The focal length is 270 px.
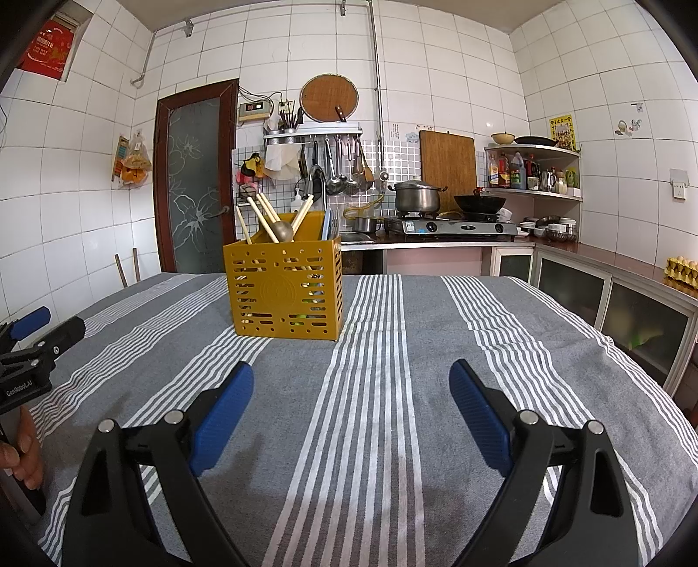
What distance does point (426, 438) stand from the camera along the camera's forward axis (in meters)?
0.179

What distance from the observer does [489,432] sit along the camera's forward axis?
0.070 meters

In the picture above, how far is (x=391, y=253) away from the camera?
3.852 feet

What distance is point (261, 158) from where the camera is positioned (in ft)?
4.440

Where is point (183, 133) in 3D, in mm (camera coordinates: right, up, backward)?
(-1138, 1051, -1360)

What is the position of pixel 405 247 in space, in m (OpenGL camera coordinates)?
(0.244, 0.168, -1.140)

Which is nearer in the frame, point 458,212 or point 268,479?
point 268,479

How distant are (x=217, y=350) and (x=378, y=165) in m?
1.543

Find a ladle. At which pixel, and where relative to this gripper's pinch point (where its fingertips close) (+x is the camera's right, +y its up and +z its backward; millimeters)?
[282,231], offset (-91, 110, -220)

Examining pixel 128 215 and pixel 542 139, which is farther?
pixel 128 215

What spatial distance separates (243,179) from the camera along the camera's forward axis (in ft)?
4.735

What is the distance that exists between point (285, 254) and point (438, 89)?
6.320 ft

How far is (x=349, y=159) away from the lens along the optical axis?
1511 mm

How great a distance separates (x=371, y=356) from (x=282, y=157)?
138.6 centimetres

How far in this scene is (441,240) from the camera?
1185 millimetres

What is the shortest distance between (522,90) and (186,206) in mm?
2887

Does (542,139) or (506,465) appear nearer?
(506,465)

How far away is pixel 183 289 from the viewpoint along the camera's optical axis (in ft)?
1.794
